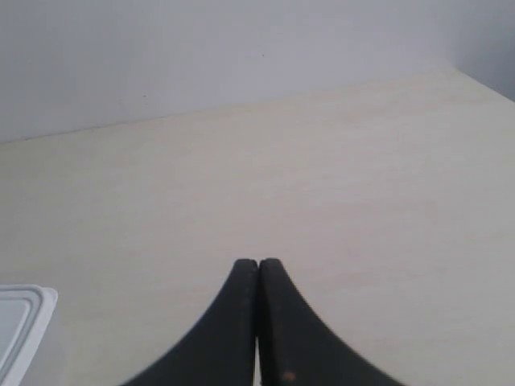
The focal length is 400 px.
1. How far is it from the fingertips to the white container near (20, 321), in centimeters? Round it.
Approx. 23 cm.
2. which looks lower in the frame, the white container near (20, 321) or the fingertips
The white container near (20, 321).
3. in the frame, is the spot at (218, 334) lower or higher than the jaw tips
Lower.
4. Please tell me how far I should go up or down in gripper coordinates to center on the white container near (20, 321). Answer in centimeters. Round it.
Down by 11 cm.
